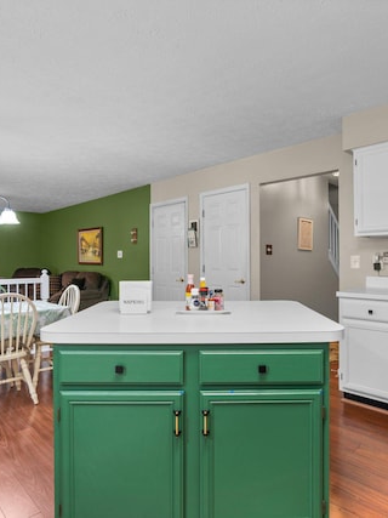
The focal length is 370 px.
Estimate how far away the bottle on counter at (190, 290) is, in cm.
195.7
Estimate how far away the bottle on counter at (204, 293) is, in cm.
193.0
